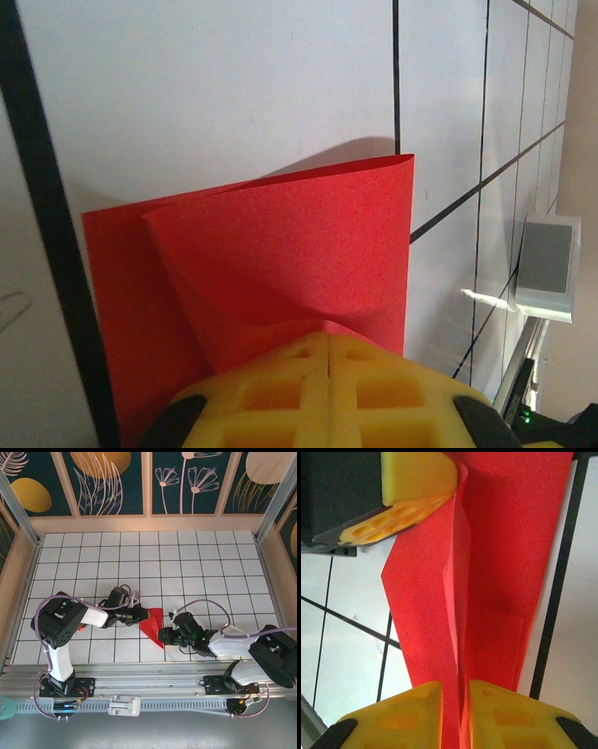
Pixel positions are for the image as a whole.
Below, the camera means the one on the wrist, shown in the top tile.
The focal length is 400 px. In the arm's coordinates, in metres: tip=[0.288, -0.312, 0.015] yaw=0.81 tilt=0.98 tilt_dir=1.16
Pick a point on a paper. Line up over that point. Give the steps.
Paper: at (288, 248)
Spot straight below the gripper: (300, 346)
Gap right in the image ~ -0.010 m
Gap up in the image ~ 0.028 m
Image right, in the arm's axes = (cos(yaw), sin(yaw)) = (cos(0.81), sin(0.81)) = (0.689, 0.724)
Image up, in the arm's axes = (-sin(yaw), cos(yaw)) = (-0.724, 0.689)
Move = gap right * image right + gap up * image up = -0.010 * (0.689, 0.724) + 0.028 * (-0.724, 0.689) = (-0.027, 0.012) m
Target = tip + move = (0.288, -0.312) + (-0.027, 0.012) = (0.261, -0.300) m
Distance to move = sqrt((-0.027)**2 + 0.012**2) = 0.030 m
Already lined up (within 0.02 m)? 0.030 >= 0.02, so no
